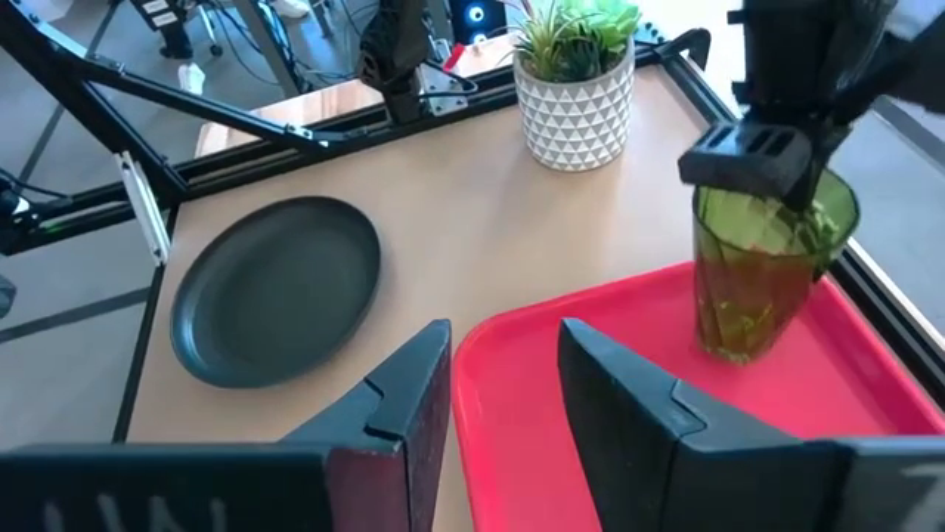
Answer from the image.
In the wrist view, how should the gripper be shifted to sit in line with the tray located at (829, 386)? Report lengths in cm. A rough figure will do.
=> 29 right and 18 down
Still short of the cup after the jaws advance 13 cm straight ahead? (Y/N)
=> Y
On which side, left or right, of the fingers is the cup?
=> right
